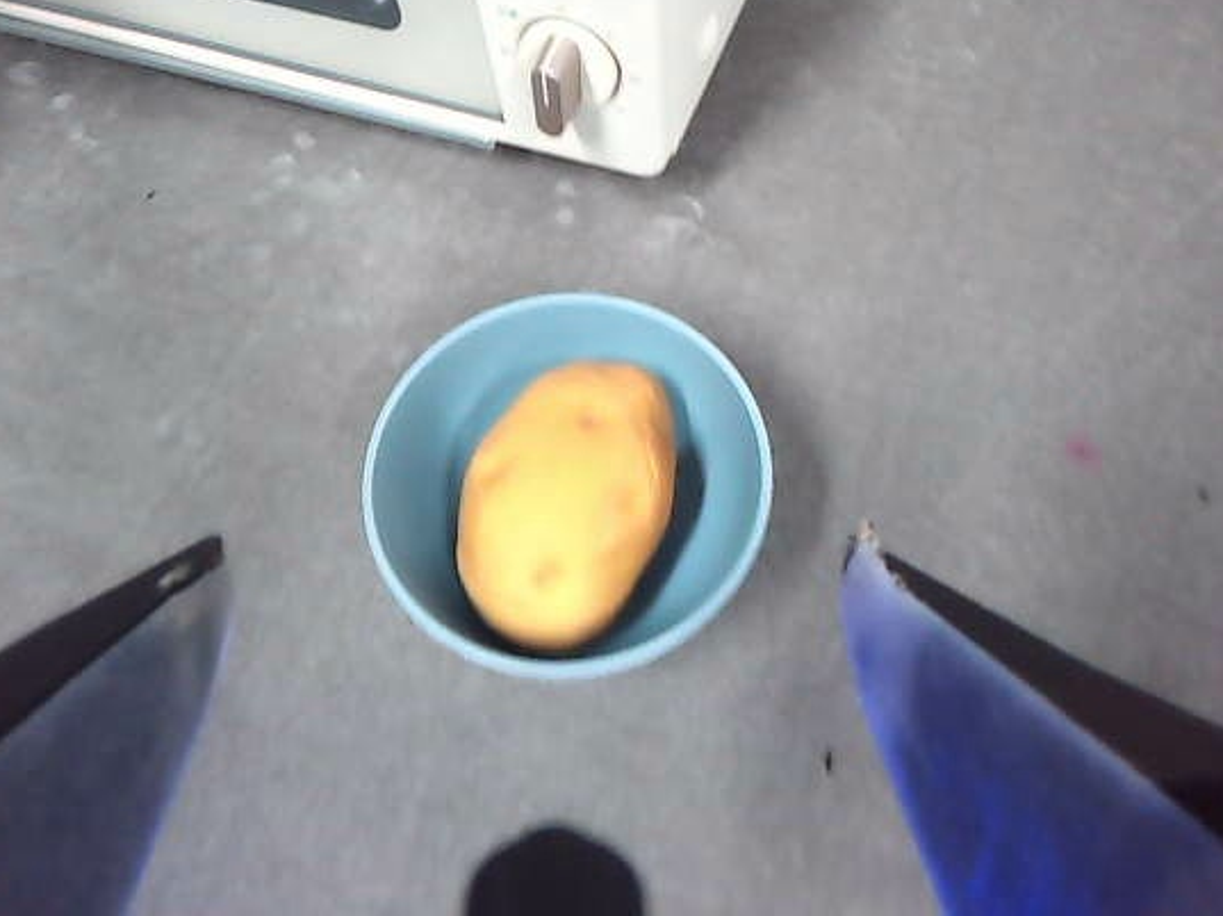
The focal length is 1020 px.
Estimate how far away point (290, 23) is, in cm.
39.6
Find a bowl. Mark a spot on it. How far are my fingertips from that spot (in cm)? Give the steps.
Where the fingertips would meet: at (536, 563), depth ≈ 13.4 cm
Bowl: at (417, 479), depth ≈ 32.9 cm
Ahead = object depth - fingertip depth = 32.9 - 13.4 = 19.5 cm
Right of the fingertips ≈ -3.8 cm
Down from the fingertips ≈ 1.1 cm
Total distance = √(ahead² + right² + down²) = √(19.5² + (-3.8)² + 1.1²) = 19.9 cm
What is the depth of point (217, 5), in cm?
40.6
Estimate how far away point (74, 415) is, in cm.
39.7
